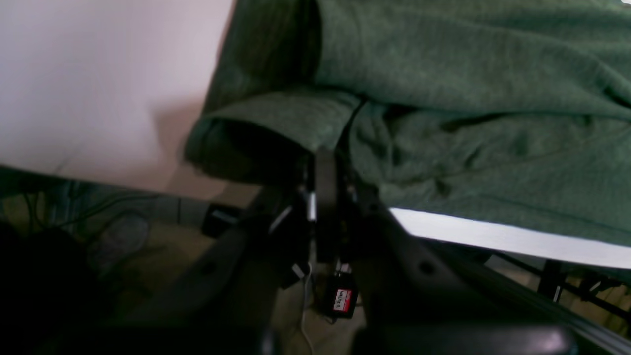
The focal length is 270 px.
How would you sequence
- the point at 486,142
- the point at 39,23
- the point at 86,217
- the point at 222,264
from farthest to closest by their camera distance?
1. the point at 86,217
2. the point at 486,142
3. the point at 39,23
4. the point at 222,264

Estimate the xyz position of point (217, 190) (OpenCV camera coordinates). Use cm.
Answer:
(-4.8, 0.5, 12.5)

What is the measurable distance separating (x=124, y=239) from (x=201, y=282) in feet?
2.937

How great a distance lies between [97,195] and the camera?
73.0 cm

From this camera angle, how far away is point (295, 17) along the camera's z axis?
12.2 centimetres

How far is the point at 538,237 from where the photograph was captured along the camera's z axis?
17.7 cm

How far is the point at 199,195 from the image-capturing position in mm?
123

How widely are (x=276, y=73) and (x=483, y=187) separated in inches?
4.90

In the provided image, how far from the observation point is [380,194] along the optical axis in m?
0.137

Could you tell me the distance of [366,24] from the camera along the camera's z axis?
0.125 metres

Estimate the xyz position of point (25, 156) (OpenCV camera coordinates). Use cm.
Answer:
(-12.0, -1.0, 10.7)

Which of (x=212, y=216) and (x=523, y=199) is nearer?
(x=523, y=199)

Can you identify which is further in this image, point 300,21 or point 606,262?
point 606,262

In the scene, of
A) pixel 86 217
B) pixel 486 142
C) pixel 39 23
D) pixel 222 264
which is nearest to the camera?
pixel 222 264

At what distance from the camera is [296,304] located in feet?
3.080

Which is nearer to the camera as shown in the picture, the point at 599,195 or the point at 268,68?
the point at 268,68

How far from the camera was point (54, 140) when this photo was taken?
10.8cm

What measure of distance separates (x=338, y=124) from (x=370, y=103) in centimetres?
2.9

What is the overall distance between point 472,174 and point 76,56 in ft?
0.627

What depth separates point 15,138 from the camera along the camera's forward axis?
0.105 meters

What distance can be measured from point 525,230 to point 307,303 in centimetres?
88.9

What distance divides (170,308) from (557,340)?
0.228 feet

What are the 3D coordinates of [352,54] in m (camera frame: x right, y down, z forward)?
(0.015, -0.057, 0.122)
